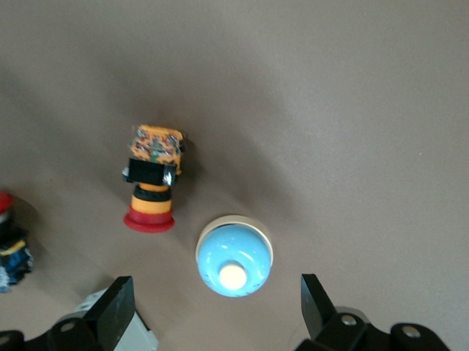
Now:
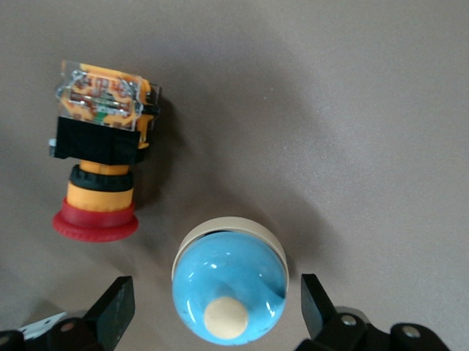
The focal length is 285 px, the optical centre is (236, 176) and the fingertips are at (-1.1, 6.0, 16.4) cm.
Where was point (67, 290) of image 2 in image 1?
[123, 267]
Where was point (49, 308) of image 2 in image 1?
[109, 280]
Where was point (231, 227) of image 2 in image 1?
[234, 221]
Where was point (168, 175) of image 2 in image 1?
[193, 190]
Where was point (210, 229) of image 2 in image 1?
[220, 223]
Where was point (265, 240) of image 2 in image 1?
[256, 230]
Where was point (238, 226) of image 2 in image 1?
[238, 221]
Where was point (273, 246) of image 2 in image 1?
[262, 233]
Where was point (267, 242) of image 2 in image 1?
[258, 231]
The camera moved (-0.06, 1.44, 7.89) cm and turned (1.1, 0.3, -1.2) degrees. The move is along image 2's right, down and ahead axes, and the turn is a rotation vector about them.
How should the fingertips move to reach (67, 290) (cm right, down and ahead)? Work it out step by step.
Match in image 1: (123, 267)
Lens distortion: small
Without the rotation = (123, 267) rotated by (-1.1, -0.3, 1.2) degrees = (119, 271)
Shift in x = 119 - 67 = 52 px
Pixels from centre = 119 - 236 = -117 px
Depth = (focal length · move right - pixels from centre · move ahead) / shift = (285 · (-0.06) - (-117) · 7.89) / 52 = (-17.1 - (-923.13)) / 52 = 906.03 / 52 = 17.4 cm
Right of the camera ≈ -10.4 cm
Down from the camera ≈ 7.1 cm
Offset = (right, down, depth) - fingertips = (-10.4, 7.1, 17.4) - (-1.1, 6.0, 16.4) = (-9.3, 1.1, 1.0) cm
Between the fingers? no
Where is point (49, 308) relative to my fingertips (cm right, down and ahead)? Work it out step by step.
Match in image 1: (109, 280)
Lens distortion: small
Without the rotation = (109, 280) rotated by (-1.1, -0.3, 1.2) degrees = (104, 284)
Shift in x = 104 - 49 = 55 px
Pixels from centre = 104 - 236 = -132 px
Depth = (focal length · move right - pixels from centre · move ahead) / shift = (285 · (-0.06) - (-132) · 7.89) / 55 = (-17.1 - (-1041.48)) / 55 = 1024.38 / 55 = 18.6 cm
Right of the camera ≈ -12.4 cm
Down from the camera ≈ 8.7 cm
Offset = (right, down, depth) - fingertips = (-12.4, 8.7, 18.6) - (-1.1, 6.0, 16.4) = (-11.3, 2.7, 2.2) cm
Between the fingers? no
